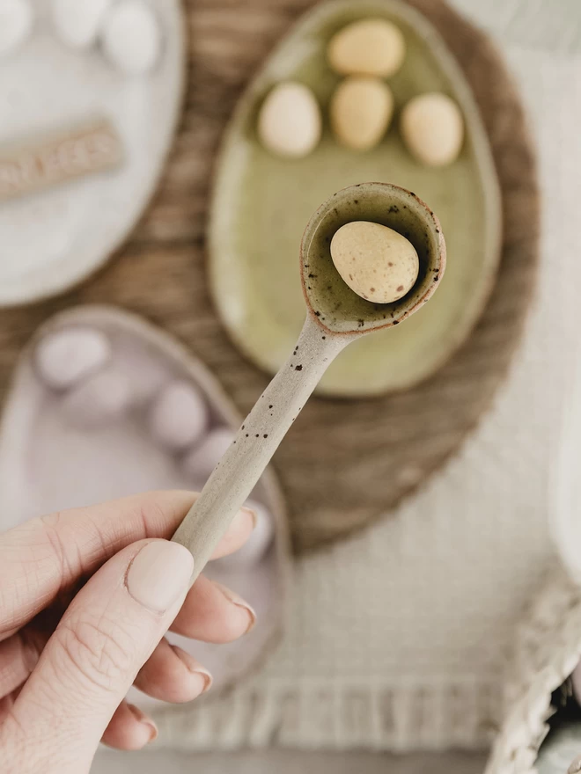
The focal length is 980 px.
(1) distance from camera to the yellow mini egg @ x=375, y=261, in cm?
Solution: Approximately 21.4 centimeters.
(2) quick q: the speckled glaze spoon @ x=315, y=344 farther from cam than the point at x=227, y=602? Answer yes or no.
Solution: no
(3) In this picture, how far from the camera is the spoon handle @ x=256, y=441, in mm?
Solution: The spoon handle @ x=256, y=441 sits about 236 millimeters away.
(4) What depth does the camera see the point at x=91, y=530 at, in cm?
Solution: 28.7 centimeters from the camera.
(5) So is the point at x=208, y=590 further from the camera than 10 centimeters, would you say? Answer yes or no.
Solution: yes
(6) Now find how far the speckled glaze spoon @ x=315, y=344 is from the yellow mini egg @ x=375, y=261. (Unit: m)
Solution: Just about 0.026 meters.
